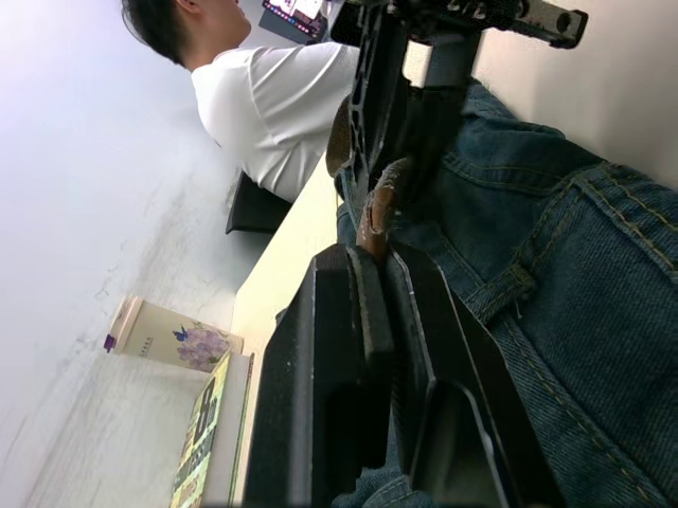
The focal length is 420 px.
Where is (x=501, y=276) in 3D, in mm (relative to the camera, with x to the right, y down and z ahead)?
(74, 10, 188)

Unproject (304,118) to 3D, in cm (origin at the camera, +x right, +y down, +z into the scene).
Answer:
(-6.8, -27.8, 83.9)

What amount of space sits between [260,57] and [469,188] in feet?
2.37

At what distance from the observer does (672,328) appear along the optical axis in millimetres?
120

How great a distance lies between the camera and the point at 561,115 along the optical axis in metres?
0.21

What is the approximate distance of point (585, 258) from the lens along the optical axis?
0.15 m

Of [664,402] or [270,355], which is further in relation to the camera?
[664,402]

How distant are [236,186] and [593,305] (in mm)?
967

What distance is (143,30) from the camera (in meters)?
0.86

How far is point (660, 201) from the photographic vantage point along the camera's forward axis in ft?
0.44

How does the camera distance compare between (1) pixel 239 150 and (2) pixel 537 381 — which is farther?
(1) pixel 239 150

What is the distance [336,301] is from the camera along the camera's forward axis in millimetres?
68

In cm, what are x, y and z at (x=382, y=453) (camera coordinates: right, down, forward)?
(0.7, 3.3, 6.8)

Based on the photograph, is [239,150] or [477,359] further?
[239,150]

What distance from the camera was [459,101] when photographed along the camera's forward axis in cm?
16.5

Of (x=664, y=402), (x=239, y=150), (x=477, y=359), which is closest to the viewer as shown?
(x=477, y=359)

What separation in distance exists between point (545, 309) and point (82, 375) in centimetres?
65.1

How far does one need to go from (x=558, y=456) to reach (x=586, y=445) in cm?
1.0

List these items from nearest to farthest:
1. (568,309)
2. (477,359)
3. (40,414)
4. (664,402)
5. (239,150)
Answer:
(477,359) → (664,402) → (568,309) → (40,414) → (239,150)

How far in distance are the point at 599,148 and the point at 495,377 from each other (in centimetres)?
16.6

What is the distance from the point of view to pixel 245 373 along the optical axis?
0.55 metres

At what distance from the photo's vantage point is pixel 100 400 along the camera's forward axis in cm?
58.8

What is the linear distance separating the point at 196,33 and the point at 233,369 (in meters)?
0.72
